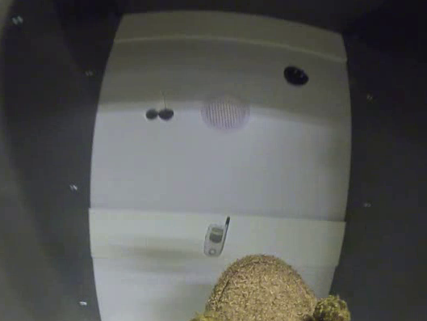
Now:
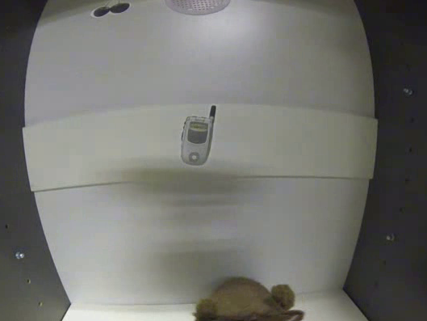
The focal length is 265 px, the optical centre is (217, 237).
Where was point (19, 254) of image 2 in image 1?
[83, 302]
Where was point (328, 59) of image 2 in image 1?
[316, 175]
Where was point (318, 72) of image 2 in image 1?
[306, 187]
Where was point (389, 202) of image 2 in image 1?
[346, 285]
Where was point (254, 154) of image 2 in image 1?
[254, 250]
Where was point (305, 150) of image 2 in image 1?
[290, 247]
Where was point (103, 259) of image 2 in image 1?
[138, 311]
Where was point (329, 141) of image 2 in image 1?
[308, 240]
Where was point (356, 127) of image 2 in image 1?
[329, 230]
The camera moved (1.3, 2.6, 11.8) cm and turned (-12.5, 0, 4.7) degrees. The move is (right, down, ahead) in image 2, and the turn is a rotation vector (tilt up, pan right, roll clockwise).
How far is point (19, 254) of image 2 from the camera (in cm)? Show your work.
Match in image 1: (83, 302)
Lens distortion: too large to triangulate
Estimated depth ≈ 20.1 cm
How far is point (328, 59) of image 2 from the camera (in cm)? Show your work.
Match in image 1: (316, 175)
Lens distortion: too large to triangulate
Estimated depth ≈ 18.7 cm
